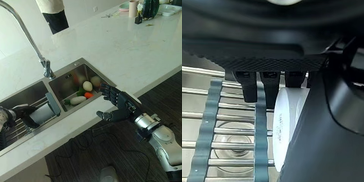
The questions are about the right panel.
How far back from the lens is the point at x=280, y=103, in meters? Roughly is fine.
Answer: About 0.13 m.
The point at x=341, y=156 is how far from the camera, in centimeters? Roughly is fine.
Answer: About 6 cm.
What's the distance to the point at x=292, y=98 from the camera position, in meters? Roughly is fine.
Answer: About 0.12 m.
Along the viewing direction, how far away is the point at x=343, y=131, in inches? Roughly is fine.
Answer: About 2 in.
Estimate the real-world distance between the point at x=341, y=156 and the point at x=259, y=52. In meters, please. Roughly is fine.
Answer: About 0.05 m.
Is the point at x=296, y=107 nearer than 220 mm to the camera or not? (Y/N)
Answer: Y.
